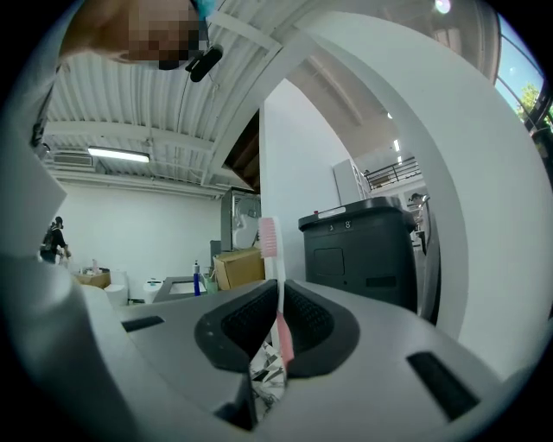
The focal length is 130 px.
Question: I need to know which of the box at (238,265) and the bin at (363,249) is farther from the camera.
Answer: The box.

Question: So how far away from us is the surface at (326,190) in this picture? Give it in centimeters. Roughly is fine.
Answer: 139 cm.

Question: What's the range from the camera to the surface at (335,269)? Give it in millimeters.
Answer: 535 mm.

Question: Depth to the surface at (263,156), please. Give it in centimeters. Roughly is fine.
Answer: 97 cm.

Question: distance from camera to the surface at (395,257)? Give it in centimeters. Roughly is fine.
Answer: 38 cm.

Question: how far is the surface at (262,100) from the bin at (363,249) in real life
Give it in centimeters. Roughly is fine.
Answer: 162 cm.

